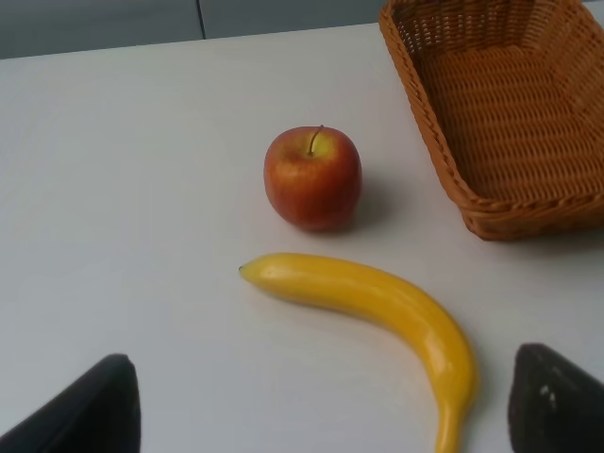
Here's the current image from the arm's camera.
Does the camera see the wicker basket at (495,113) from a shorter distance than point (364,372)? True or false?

false

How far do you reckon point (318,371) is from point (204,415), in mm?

about 83 mm

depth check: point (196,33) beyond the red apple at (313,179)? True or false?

true

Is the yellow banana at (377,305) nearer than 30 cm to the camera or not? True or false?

false

